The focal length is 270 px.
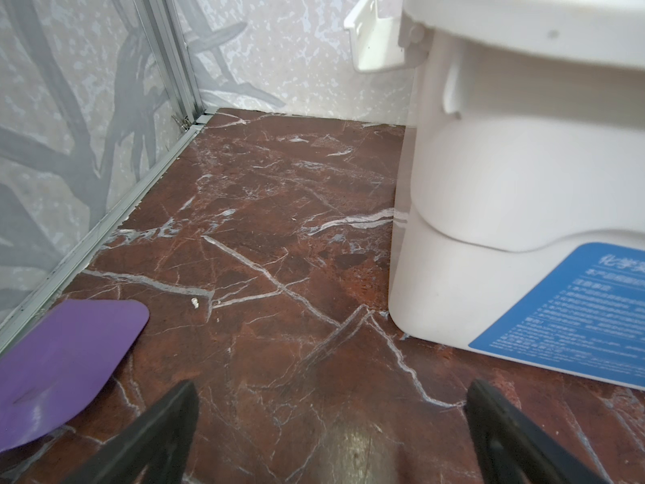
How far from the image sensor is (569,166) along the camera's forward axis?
0.07 meters

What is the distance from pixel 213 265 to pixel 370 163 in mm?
200

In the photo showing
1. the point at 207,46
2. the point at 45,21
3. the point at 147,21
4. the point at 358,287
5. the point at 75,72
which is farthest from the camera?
the point at 207,46

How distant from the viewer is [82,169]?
298 mm

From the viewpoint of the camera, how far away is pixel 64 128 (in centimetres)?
27.6

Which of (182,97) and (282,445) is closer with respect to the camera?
(282,445)

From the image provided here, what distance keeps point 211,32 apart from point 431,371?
453 mm

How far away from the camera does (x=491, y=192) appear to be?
8.2 centimetres

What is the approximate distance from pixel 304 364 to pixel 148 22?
425 millimetres

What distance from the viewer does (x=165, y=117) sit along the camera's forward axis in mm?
404

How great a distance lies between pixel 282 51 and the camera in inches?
14.76

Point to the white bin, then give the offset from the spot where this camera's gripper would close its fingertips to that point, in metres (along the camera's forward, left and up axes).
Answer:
[533,188], offset (-0.018, -0.059, 0.065)

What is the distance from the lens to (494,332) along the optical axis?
14.4cm

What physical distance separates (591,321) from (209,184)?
30.6cm

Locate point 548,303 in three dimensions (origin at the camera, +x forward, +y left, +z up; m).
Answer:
(0.114, -0.098, -0.025)

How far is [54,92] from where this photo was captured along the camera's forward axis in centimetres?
26.3

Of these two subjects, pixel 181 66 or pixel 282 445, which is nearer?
pixel 282 445

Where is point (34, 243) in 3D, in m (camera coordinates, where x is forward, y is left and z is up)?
(0.262, 0.267, -0.001)

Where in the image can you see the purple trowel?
(42, 360)
